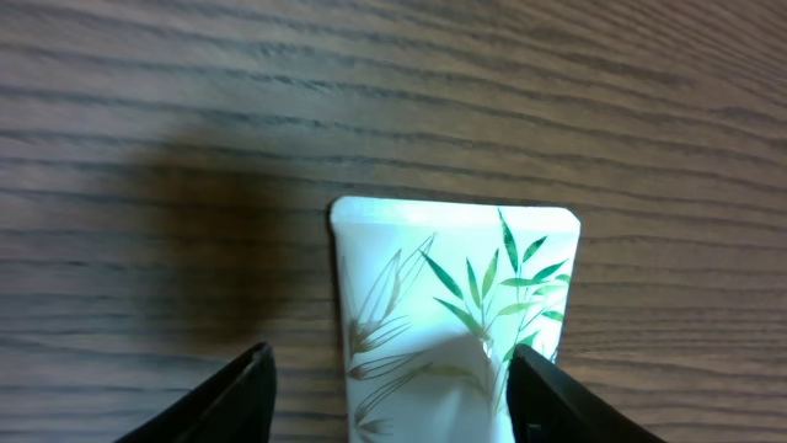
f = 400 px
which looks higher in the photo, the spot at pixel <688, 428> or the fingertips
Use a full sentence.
In the photo, the fingertips appear higher than the spot at pixel <688, 428>.
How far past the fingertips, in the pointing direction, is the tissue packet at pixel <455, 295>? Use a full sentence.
Along the gripper's pointing direction, the tissue packet at pixel <455, 295> lies ahead of the fingertips by 3.6 cm.
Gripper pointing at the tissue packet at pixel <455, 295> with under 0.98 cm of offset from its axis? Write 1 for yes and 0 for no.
0
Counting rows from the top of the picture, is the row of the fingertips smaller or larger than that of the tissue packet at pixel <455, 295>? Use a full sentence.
The row number is larger for the fingertips.
